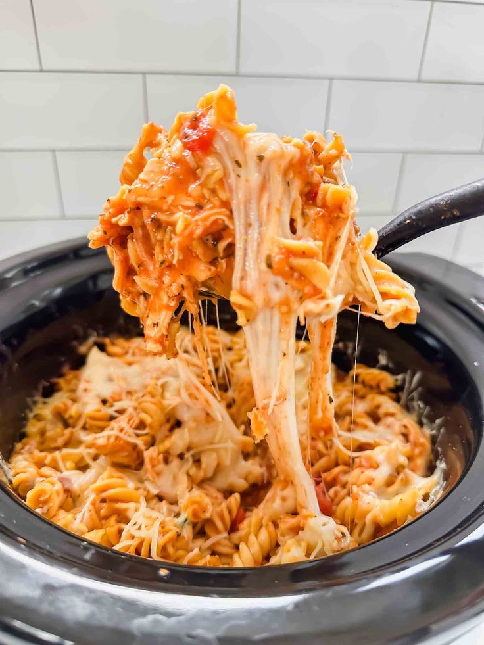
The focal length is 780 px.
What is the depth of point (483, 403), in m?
0.56
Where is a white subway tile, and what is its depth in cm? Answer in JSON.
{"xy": [250, 100], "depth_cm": 78.2}
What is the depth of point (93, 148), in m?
0.79
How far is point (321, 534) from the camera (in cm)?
53.1
